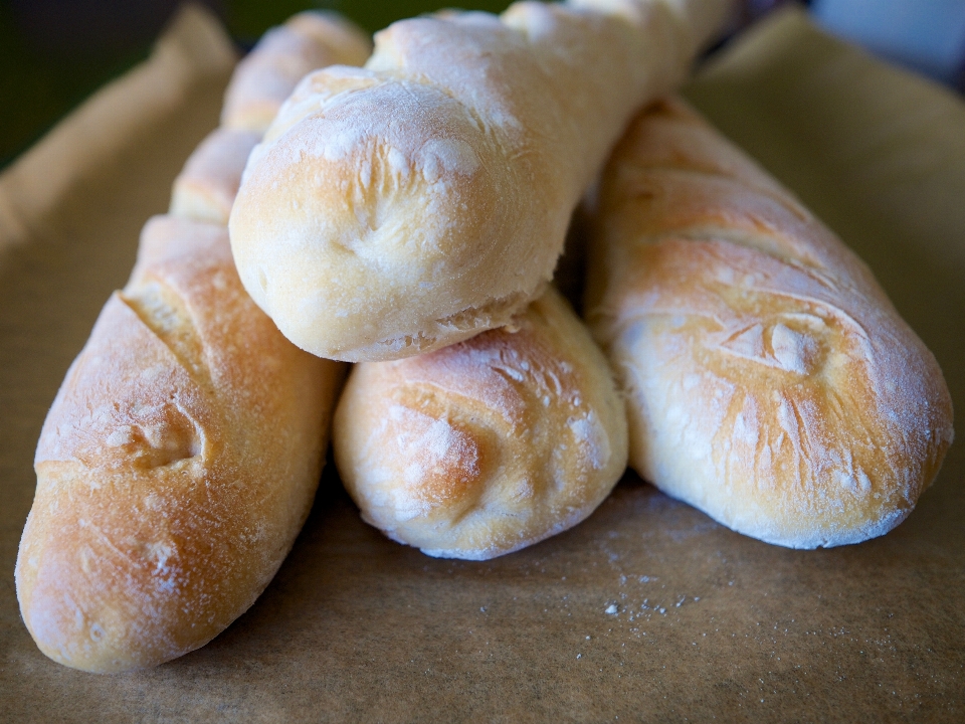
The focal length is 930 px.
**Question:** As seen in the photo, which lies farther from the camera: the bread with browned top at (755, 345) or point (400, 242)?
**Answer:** the bread with browned top at (755, 345)

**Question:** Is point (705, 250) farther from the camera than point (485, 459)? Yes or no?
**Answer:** yes

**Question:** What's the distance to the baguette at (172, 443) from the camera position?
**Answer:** 23 cm

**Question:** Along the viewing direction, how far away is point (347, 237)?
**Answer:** 21 cm

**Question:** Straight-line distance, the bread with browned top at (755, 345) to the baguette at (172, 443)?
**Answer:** 15 cm

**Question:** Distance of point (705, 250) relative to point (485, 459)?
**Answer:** 10 cm

